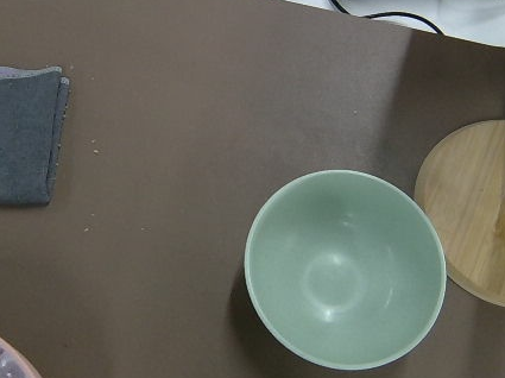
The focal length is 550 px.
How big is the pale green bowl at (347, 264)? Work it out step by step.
True size: about 13.3 cm
Edges: (345, 170), (345, 369)
Size in pixels = 369 - 170 = 199 px
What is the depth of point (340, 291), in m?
0.408
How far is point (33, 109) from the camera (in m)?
0.478
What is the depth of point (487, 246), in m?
0.415
